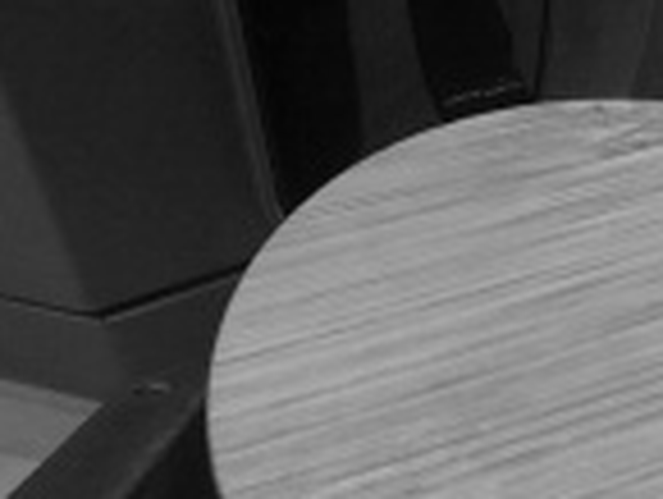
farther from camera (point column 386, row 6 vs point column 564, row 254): Point column 386, row 6
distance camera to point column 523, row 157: 69 millimeters
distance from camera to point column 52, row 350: 137 millimeters
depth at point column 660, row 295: 59 millimeters
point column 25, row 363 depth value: 143 millimeters
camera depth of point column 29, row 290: 129 millimeters
